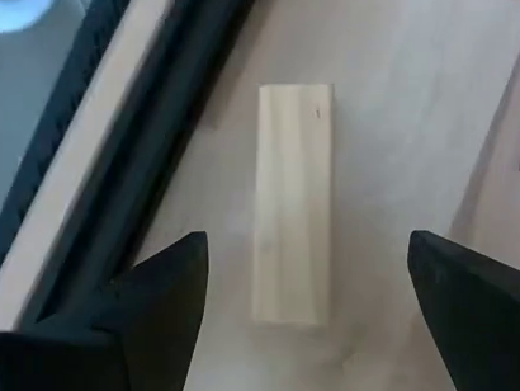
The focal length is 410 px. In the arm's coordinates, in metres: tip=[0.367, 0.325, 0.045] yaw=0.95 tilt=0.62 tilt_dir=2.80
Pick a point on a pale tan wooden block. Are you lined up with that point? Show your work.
Pale tan wooden block: pixel (293, 174)
Spot straight below the gripper: (312, 255)
Gap right in the image: about -0.005 m
Gap up in the image: about 0.024 m
Image right, in the arm's axes = (cos(yaw), sin(yaw)) = (cos(0.95), sin(0.95)) = (0.582, 0.813)
Image up, in the arm's axes = (-sin(yaw), cos(yaw)) = (-0.813, 0.582)
Move = gap right * image right + gap up * image up = -0.005 * (0.582, 0.813) + 0.024 * (-0.813, 0.582) = (-0.022, 0.010) m
New position = tip + move = (0.367, 0.325) + (-0.022, 0.010) = (0.345, 0.335) m
Distance to move = sqrt((-0.022)^2 + 0.010^2) = 0.024 m
Lined up (within 0.02 m)? 0.024 >= 0.02, so no
